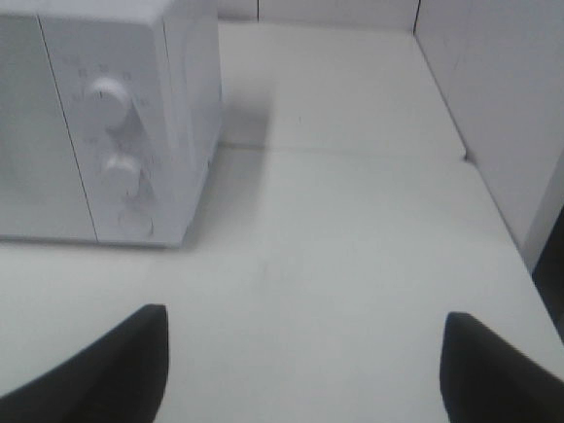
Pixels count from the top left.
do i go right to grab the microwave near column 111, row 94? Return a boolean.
false
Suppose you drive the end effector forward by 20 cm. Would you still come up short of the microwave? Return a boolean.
true
